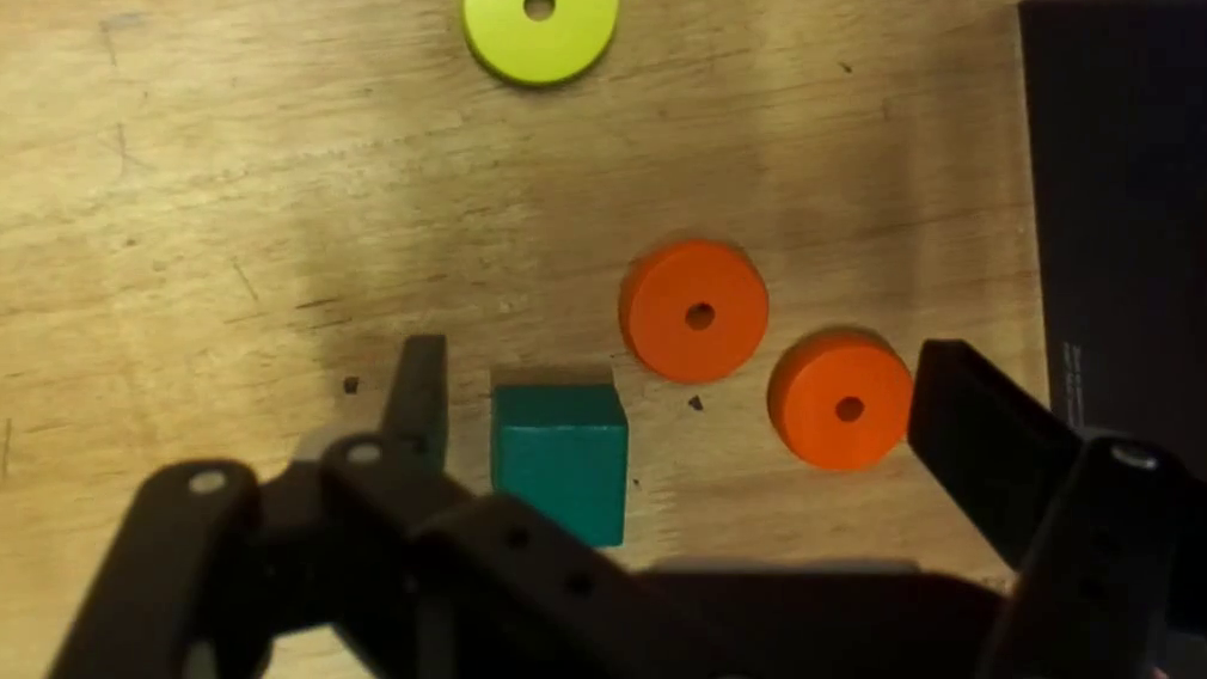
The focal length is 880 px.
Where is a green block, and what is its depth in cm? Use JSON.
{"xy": [563, 470], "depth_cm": 21.1}
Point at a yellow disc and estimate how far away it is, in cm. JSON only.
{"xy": [539, 2], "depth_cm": 20.1}
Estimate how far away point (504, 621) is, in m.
0.08
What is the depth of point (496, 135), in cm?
21.5
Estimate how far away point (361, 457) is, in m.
0.11
